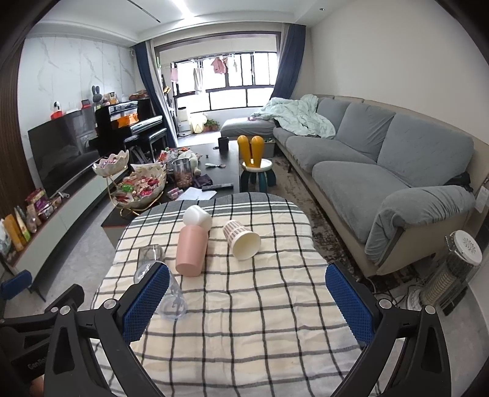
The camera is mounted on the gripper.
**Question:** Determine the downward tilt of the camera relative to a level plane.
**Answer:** roughly 32°

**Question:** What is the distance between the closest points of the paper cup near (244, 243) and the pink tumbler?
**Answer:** roughly 4.2cm

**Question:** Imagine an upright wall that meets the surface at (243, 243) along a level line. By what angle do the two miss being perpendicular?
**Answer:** roughly 82°

